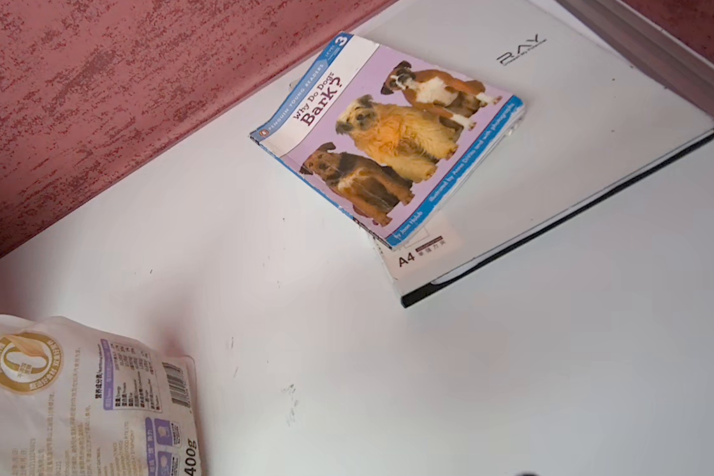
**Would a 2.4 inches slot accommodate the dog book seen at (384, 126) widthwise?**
no

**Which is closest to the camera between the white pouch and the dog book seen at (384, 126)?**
white pouch

